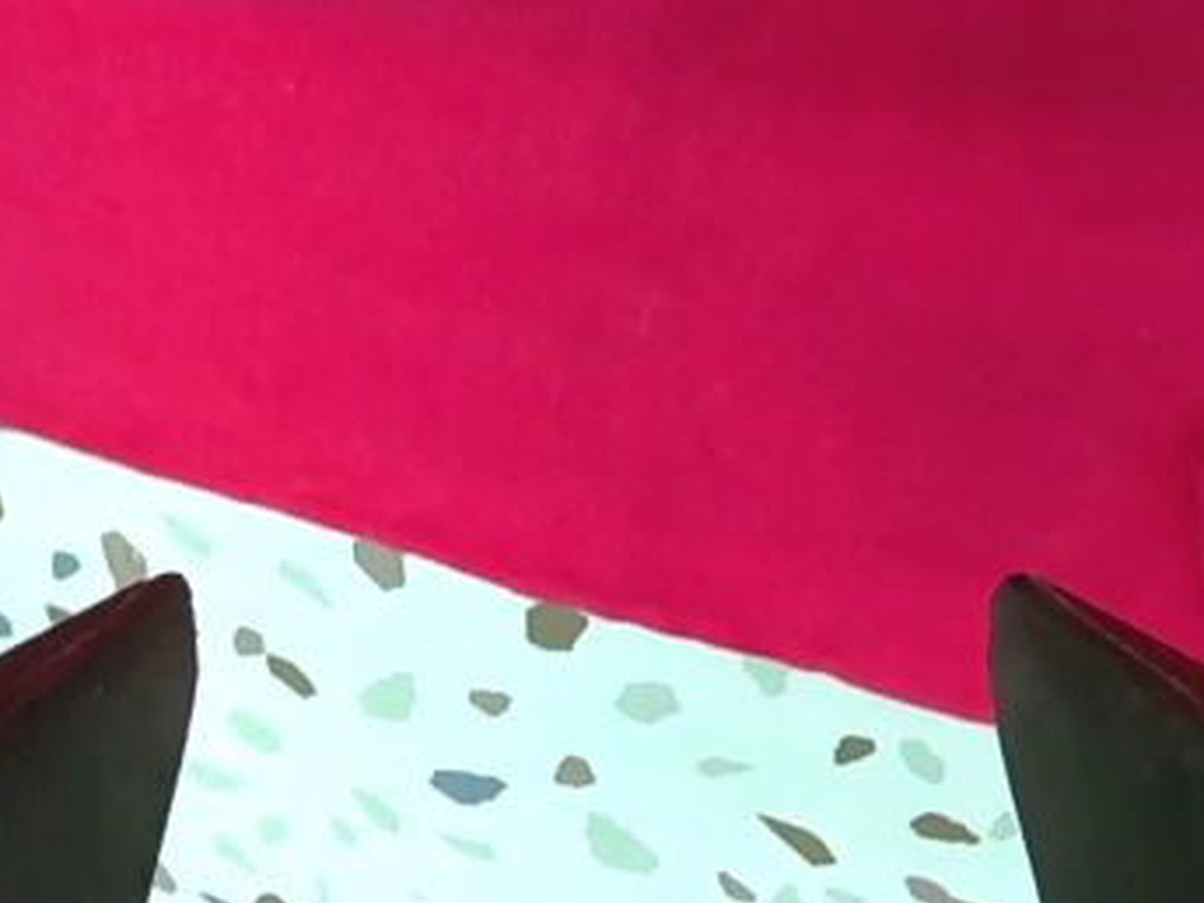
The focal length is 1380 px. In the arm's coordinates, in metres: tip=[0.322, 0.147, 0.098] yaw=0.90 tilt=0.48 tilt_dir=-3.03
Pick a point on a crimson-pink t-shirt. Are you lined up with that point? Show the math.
Crimson-pink t-shirt: at (750, 113)
Spot straight below the gripper: (784, 287)
Offset right in the image ~ -0.007 m
Offset up in the image ~ 0.028 m
Image right, in the arm's axes = (cos(yaw), sin(yaw)) = (cos(0.90), sin(0.90)) = (0.622, 0.783)
Image up, in the arm's axes = (-sin(yaw), cos(yaw)) = (-0.783, 0.622)
Move = offset right * image right + offset up * image up = -0.007 * (0.622, 0.783) + 0.028 * (-0.783, 0.622) = (-0.026, 0.012) m
Target = tip + move = (0.322, 0.147) + (-0.026, 0.012) = (0.296, 0.159) m
Distance to move = sqrt((-0.026)**2 + 0.012**2) = 0.029 m
Lined up (within 0.02 m)? 0.029 >= 0.02, so no
